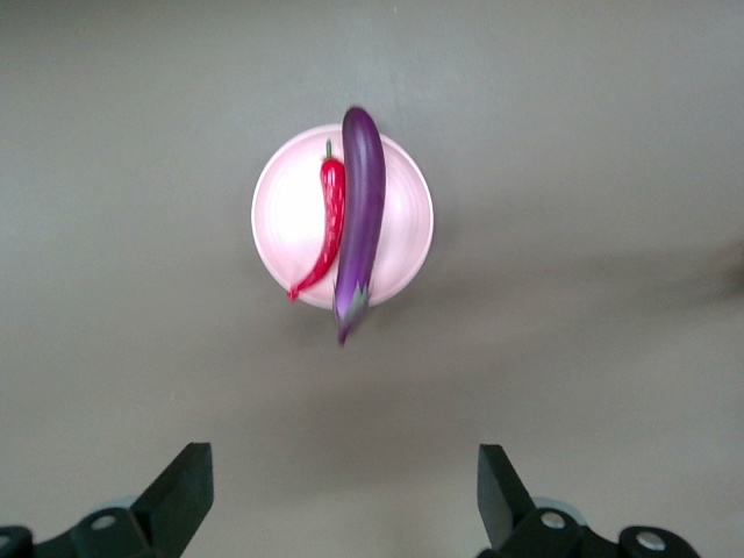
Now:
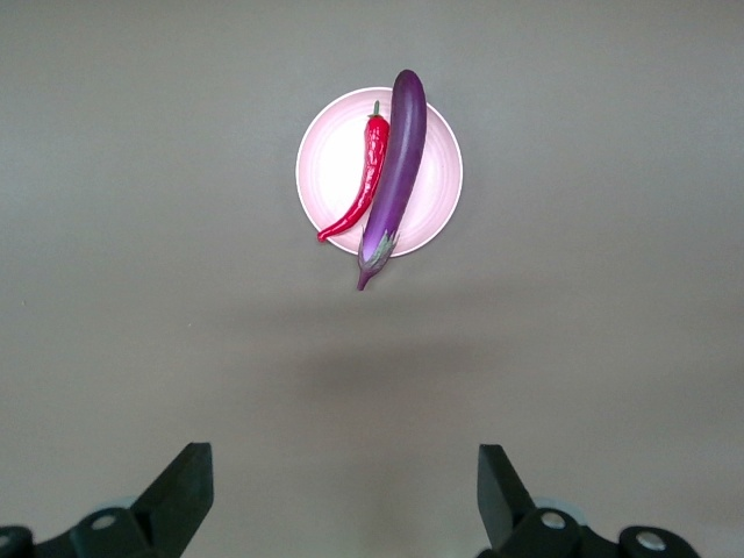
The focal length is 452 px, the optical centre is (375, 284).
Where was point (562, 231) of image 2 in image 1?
[548, 248]
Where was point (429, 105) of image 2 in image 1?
[385, 138]
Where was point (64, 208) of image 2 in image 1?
[16, 298]
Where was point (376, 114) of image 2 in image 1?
[329, 156]
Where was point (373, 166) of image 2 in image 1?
[335, 214]
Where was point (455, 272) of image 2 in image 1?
[439, 307]
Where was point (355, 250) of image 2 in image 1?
[329, 303]
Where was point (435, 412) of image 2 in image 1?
[439, 449]
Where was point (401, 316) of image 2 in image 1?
[390, 359]
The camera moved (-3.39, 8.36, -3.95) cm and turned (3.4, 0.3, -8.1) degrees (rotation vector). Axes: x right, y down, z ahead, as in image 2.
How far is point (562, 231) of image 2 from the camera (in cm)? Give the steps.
In image 1: (548, 248)
Lens distortion: small
Without the rotation = (548, 248) rotated by (-3.4, -0.3, 8.1) degrees = (547, 299)
Parallax in y = 299 - 231 = 68 px
Pixels from centre = 299 - 284 = 15 px
Depth = (focal length * move down - pixels from centre * move ahead) / parallax = (452 * 8.36 - 15 * (-3.95)) / 68 = (3778.72 - (-59.25)) / 68 = 3837.97 / 68 = 56.4 cm
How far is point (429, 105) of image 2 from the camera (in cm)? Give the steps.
In image 1: (385, 138)
Lens distortion: small
Without the rotation = (385, 138) rotated by (-3.4, -0.3, 8.1) degrees = (401, 170)
Parallax in y = 170 - 105 = 65 px
Pixels from centre = 170 - 284 = -114 px
Depth = (focal length * move down - pixels from centre * move ahead) / parallax = (452 * 8.36 - (-114) * (-3.95)) / 65 = (3778.72 - 450.3) / 65 = 3328.42 / 65 = 51.2 cm
